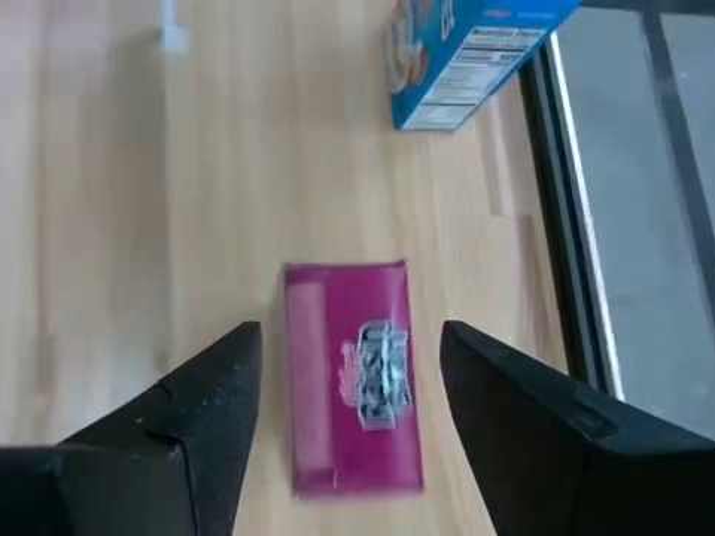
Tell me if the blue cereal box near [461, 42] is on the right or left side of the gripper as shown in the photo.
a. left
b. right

b. right

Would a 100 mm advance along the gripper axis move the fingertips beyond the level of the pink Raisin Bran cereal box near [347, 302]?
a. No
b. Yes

b. Yes

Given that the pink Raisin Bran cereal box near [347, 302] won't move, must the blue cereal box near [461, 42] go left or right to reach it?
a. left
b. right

a. left

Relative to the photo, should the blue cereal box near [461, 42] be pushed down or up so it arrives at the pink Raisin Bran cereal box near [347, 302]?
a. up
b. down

b. down

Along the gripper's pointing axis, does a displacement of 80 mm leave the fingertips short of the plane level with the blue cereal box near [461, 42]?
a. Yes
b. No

a. Yes

